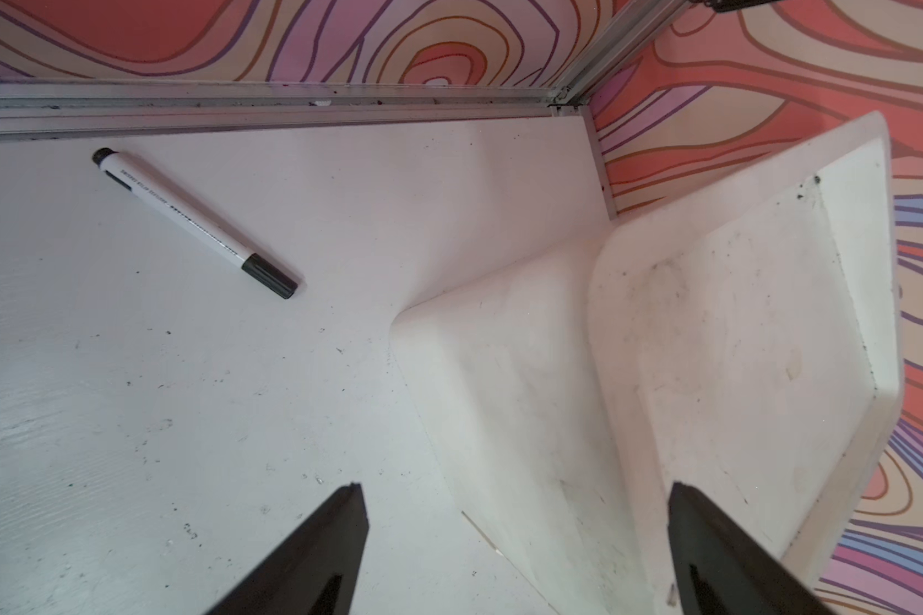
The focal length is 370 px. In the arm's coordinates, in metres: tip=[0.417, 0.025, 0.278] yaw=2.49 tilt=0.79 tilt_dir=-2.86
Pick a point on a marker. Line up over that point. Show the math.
Marker: pixel (117, 165)
Where the gripper would land: (357, 401)
Error right in the image ~ -0.163 m
Error up in the image ~ 0.157 m
Image right, in the arm's axes = (cos(yaw), sin(yaw)) = (cos(2.49), sin(2.49)) = (-0.795, 0.606)
Image up, in the arm's axes = (-sin(yaw), cos(yaw)) = (-0.606, -0.795)
Move = error right * image right + error up * image up = -0.163 * (-0.795, 0.606) + 0.157 * (-0.606, -0.795) = (0.034, -0.224) m
New position = tip + move = (0.417, 0.025) + (0.034, -0.224) = (0.451, -0.199) m
Length of the move = sqrt(0.034**2 + (-0.224)**2) = 0.227 m
Lined up already (within 0.02 m)? 0.227 >= 0.02, so no
